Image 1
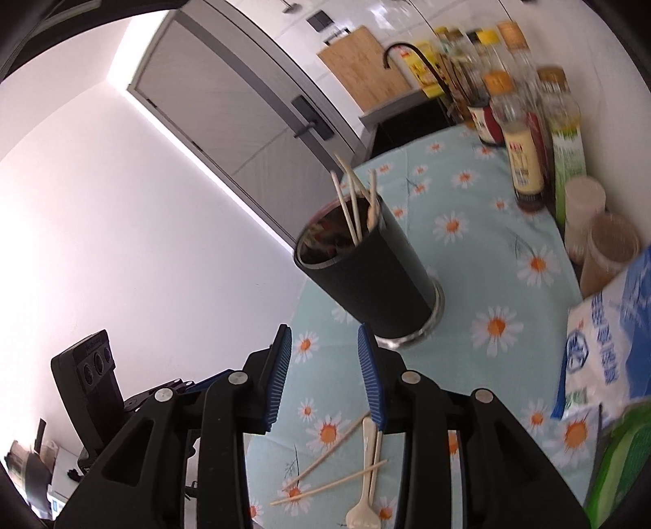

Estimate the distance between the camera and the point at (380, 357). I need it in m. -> 0.093
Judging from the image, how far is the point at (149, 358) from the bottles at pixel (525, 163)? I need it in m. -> 1.601
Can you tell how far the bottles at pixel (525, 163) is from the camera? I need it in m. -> 0.215
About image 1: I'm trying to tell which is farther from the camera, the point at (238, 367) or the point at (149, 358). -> point at (238, 367)
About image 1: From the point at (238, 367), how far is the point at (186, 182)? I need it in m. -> 1.260
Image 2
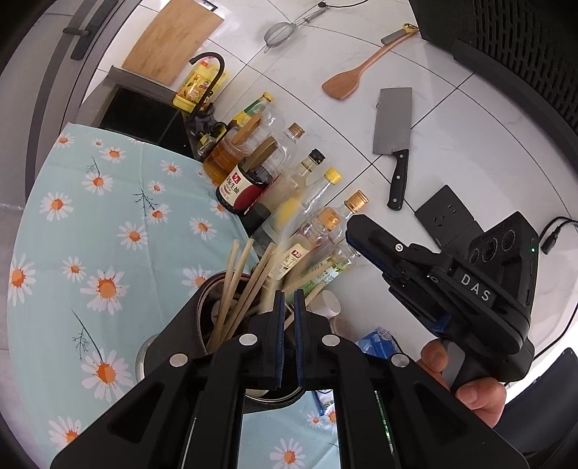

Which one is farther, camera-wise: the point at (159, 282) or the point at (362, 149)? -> point at (362, 149)
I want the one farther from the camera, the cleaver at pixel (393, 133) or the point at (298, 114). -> point at (298, 114)
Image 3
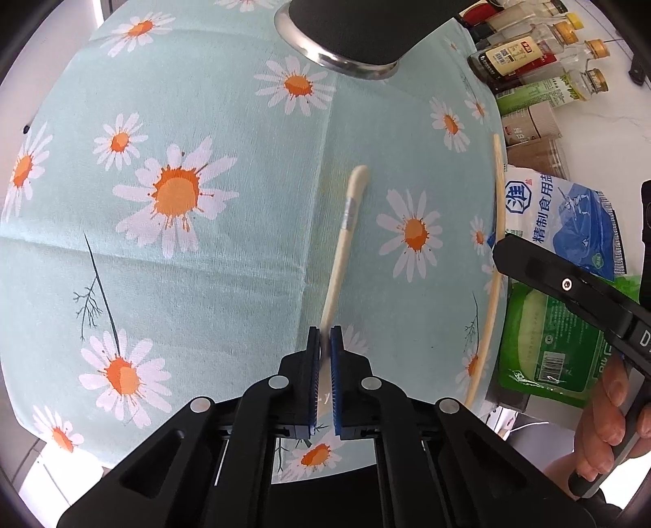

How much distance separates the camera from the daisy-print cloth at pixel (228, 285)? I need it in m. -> 0.122
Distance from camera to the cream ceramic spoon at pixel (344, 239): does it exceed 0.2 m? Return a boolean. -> False
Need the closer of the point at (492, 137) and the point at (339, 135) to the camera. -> point at (339, 135)
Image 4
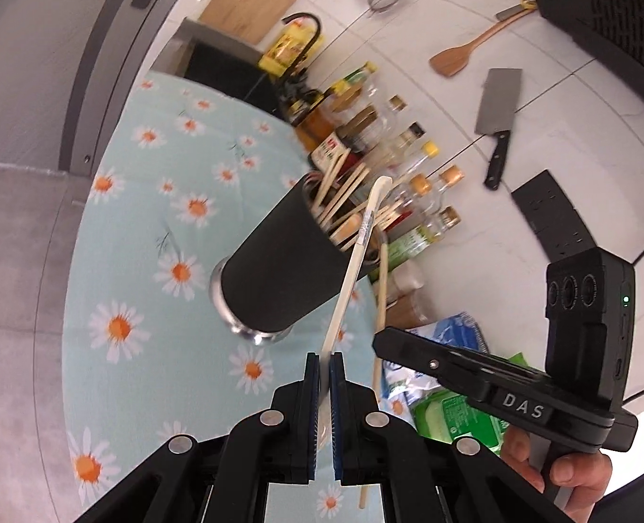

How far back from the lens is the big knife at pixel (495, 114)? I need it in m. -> 0.448
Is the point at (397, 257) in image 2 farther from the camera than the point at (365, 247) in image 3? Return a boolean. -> False
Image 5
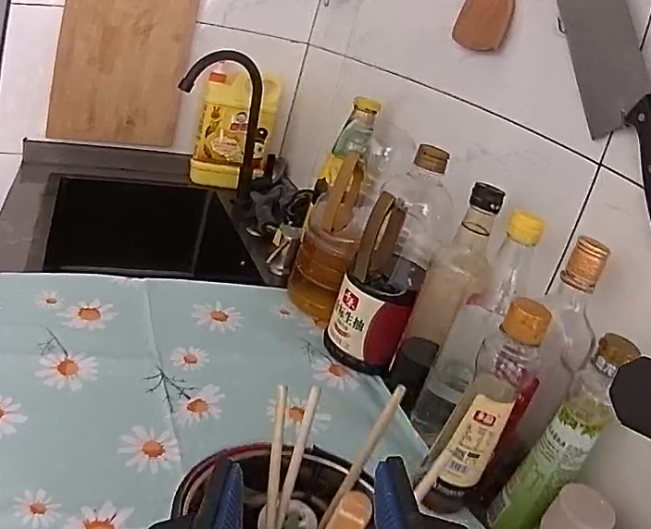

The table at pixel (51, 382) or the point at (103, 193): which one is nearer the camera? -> table at pixel (51, 382)
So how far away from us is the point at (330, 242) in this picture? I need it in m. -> 0.702
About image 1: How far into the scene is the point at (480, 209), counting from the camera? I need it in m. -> 0.335
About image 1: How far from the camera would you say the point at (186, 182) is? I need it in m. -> 1.390
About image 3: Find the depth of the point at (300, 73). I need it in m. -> 0.134
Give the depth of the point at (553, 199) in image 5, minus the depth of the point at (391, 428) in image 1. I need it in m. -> 0.454
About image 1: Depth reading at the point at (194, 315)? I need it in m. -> 1.332
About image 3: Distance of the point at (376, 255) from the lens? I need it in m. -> 0.159
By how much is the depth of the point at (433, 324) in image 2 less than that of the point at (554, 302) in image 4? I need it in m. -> 0.021
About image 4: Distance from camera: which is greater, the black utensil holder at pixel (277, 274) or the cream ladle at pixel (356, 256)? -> black utensil holder
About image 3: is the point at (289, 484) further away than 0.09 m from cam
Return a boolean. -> True
